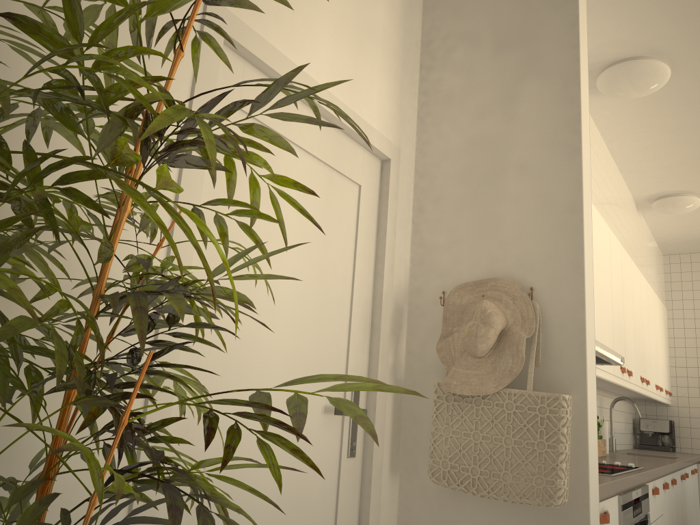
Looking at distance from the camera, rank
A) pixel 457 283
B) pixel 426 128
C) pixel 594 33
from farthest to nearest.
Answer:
pixel 594 33
pixel 426 128
pixel 457 283

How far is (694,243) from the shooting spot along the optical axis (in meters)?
5.86

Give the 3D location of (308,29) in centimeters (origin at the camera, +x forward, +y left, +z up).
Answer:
(178, 12, 67)

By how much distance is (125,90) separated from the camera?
0.63 metres

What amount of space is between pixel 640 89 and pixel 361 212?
195cm

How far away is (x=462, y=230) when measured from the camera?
2.13 meters

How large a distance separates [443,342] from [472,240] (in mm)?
373

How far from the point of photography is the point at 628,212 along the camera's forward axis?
457 centimetres

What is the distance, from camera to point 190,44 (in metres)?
1.38

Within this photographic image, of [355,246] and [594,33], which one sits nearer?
[355,246]

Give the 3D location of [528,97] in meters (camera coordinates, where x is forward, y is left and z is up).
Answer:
(2.11, -0.62, 0.56)

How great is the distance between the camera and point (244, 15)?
1.55 m

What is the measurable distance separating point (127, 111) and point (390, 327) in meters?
1.49

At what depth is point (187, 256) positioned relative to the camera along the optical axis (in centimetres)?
132

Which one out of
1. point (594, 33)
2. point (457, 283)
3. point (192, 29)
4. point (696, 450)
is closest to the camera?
point (192, 29)

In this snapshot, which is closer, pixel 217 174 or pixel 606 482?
pixel 217 174

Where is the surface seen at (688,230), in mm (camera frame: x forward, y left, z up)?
(5499, -3066, 254)

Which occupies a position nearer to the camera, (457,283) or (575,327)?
(575,327)

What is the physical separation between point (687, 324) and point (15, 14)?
6714 mm

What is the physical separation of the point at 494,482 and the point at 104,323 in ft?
4.02

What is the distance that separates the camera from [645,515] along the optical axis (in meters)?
2.75

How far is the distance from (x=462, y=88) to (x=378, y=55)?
14.1 inches

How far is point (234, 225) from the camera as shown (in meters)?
1.51
